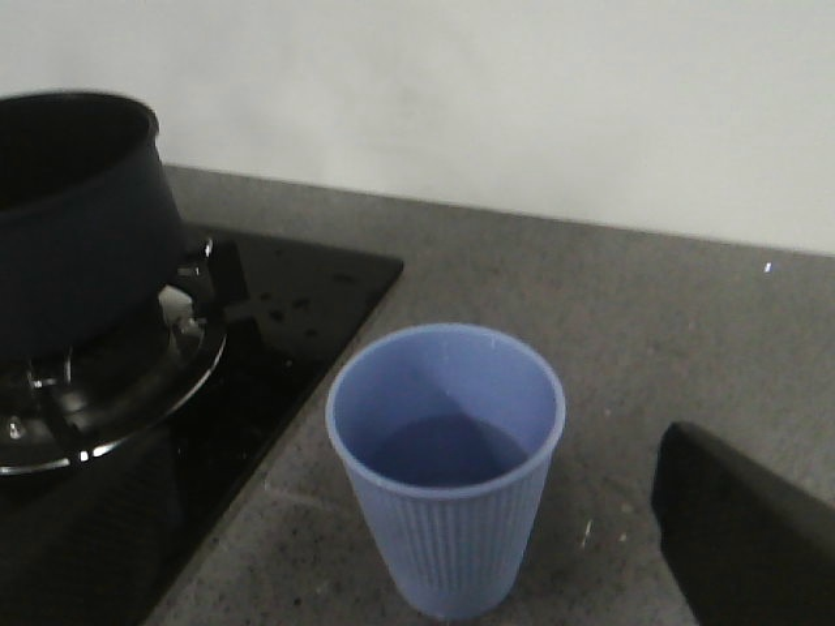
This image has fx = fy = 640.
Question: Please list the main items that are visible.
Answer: Cup, pot, gas hob, countertop, wall, dark gripper fingers

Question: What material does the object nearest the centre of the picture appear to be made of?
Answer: It appears to be made of plastic.

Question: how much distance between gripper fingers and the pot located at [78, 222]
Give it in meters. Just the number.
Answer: 0.241

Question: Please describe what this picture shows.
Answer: A light blue ribbed cup stands on a speckled grey countertop beside a black gas hob with a dark pot on it, in front of a pale wall.

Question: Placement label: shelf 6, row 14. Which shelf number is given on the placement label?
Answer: The placement label gives shelf 6.

